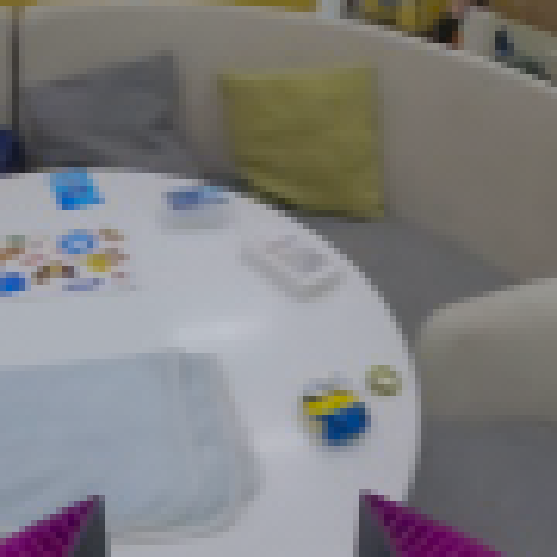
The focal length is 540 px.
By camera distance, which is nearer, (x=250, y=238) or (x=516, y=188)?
(x=250, y=238)

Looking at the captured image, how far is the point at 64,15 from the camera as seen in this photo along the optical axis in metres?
1.264

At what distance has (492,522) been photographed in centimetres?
65.5

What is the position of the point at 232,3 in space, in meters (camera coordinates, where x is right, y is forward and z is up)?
(-0.130, 1.533, 0.861)

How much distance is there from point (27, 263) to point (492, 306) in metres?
0.668

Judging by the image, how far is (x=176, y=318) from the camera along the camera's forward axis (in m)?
0.603

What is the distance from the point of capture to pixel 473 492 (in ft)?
2.272

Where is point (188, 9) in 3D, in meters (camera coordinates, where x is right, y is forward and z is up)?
(-0.230, 1.332, 0.735)

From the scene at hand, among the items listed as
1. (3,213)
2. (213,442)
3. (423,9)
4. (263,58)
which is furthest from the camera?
(423,9)

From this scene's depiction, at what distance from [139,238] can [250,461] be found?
382mm

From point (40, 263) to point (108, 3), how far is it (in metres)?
1.016

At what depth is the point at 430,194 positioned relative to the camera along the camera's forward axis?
140.8 centimetres

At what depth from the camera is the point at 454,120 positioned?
4.296ft

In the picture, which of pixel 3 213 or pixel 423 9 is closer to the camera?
pixel 3 213

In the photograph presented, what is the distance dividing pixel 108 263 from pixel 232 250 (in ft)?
0.549

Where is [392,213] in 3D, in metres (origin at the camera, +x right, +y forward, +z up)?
(0.321, 1.484, 0.182)

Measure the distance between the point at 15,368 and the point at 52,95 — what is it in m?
1.002

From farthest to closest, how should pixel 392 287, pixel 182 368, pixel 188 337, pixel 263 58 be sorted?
pixel 263 58, pixel 392 287, pixel 188 337, pixel 182 368

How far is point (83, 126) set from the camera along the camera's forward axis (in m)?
1.259

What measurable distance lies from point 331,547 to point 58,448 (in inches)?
9.66

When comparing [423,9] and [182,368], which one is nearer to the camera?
[182,368]

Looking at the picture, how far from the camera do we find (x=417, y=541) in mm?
123

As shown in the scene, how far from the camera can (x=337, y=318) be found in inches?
25.47
